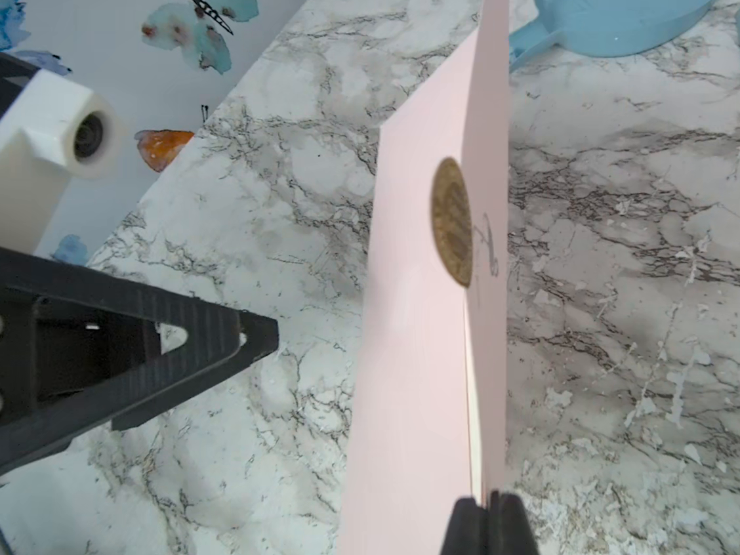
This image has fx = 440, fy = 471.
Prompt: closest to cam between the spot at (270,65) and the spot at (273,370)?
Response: spot at (273,370)

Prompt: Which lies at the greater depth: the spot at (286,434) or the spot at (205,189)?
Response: spot at (205,189)

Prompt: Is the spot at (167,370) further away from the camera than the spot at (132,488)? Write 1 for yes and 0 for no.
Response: 0

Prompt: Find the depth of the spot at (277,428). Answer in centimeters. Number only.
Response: 32.2

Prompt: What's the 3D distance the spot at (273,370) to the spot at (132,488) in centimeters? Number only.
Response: 12.2

